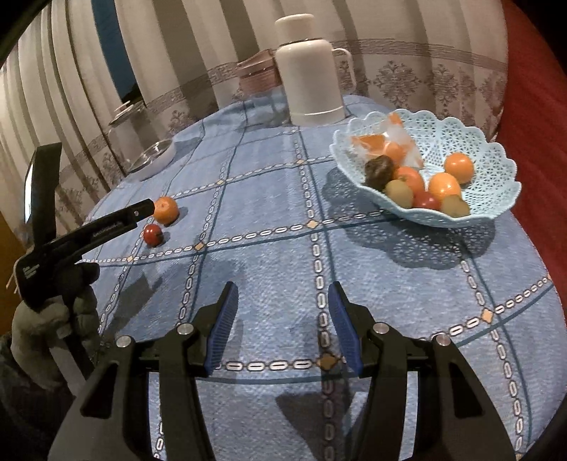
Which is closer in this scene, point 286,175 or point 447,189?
point 447,189

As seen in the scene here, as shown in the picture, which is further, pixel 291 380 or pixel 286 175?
pixel 286 175

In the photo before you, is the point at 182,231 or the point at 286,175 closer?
the point at 182,231

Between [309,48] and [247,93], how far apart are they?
16.7 cm

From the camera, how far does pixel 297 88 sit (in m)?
0.359

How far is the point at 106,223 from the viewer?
13.2 centimetres

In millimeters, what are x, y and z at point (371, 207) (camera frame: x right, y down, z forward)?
(93, -25, 210)

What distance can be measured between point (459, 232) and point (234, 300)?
0.203 meters

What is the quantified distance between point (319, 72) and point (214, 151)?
27.2 centimetres

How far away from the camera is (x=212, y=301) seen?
179 mm

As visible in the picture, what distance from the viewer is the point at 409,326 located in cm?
12.1

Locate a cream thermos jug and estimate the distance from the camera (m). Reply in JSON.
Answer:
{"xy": [308, 71], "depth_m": 0.326}

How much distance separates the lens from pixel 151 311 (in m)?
0.184

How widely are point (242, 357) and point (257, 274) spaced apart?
0.075m

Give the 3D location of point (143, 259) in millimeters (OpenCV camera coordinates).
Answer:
(-185, 36, 249)

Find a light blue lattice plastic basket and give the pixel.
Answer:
[471,141]

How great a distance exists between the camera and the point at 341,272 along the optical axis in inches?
6.64

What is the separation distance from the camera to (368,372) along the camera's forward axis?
60mm

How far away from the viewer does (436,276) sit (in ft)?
0.454
